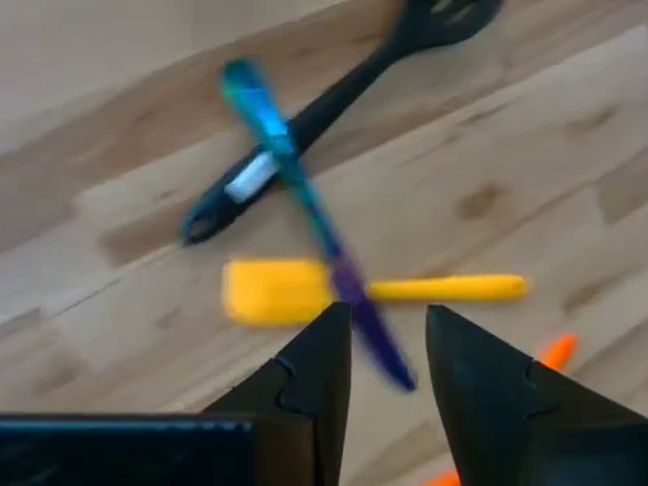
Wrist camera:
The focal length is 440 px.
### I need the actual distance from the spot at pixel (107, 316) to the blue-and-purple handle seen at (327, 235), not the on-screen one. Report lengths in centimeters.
Straight line: 12.9 cm.

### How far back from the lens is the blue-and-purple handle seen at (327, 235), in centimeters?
It's 26.0 cm away.

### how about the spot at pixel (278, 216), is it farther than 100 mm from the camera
Yes.

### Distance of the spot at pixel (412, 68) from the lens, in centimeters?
Roughly 27.8 cm from the viewpoint.

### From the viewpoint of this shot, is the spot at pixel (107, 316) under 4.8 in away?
No.

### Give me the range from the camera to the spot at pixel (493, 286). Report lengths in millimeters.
Depth: 295 mm.

